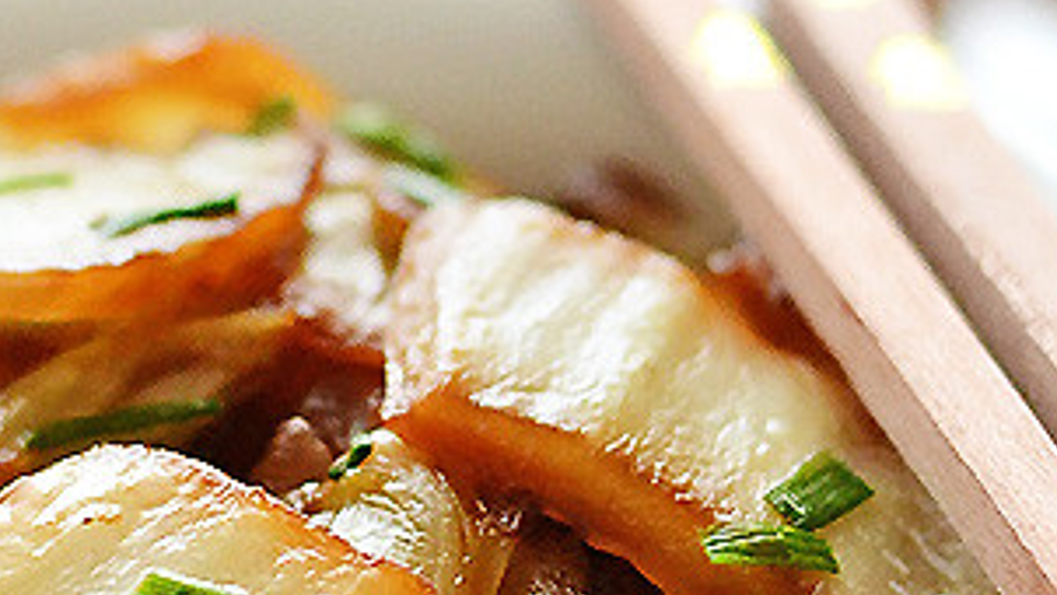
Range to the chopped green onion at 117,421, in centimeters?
Approximately 28.6 cm.
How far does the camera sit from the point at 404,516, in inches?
Roughly 10.8 in from the viewpoint.
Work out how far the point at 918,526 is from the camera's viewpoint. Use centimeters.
The depth is 28.2 cm.
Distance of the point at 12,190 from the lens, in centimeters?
The camera is 30.5 cm from the point at 12,190.
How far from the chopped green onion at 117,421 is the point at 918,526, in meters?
About 0.050 m.
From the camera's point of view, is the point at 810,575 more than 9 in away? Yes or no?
yes
